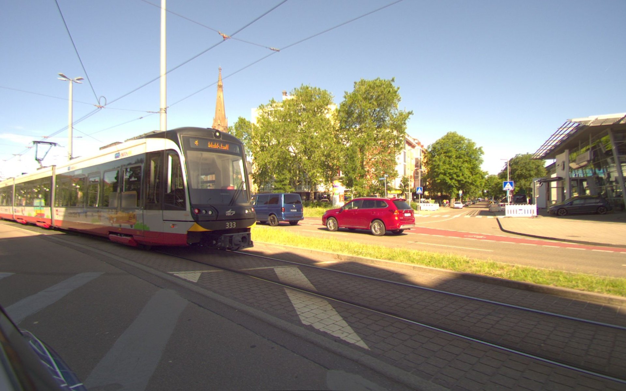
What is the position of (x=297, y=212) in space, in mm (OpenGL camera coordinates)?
(-649, -1039, -19445)

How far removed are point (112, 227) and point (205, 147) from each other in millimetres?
4832

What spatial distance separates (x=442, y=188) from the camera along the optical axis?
74.9 metres

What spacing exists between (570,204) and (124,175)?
106 feet

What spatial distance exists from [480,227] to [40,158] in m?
29.5

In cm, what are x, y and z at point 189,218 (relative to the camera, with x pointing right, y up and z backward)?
(-282, -55, -773)

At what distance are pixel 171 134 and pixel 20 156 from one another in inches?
1195

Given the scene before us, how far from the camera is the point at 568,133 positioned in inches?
1171

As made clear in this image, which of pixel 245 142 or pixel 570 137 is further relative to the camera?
pixel 570 137

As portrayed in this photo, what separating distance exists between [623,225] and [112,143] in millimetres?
24530

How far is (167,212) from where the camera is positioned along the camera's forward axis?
8130 millimetres

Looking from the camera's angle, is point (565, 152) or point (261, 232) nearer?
point (261, 232)

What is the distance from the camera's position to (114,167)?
10516 millimetres

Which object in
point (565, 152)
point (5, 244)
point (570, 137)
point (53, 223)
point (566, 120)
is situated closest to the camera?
point (5, 244)

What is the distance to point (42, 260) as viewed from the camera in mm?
8097

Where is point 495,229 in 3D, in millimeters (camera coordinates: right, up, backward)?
(10262, -1859, -17865)

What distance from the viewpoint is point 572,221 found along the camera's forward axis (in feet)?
67.2

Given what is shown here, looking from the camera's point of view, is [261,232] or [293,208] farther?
[293,208]

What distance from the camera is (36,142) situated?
21.7m

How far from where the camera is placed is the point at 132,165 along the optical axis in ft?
31.3

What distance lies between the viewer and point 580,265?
23.5ft

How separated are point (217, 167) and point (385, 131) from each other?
122ft

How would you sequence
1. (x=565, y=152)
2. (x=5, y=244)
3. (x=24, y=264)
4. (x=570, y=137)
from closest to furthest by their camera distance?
(x=24, y=264)
(x=5, y=244)
(x=570, y=137)
(x=565, y=152)
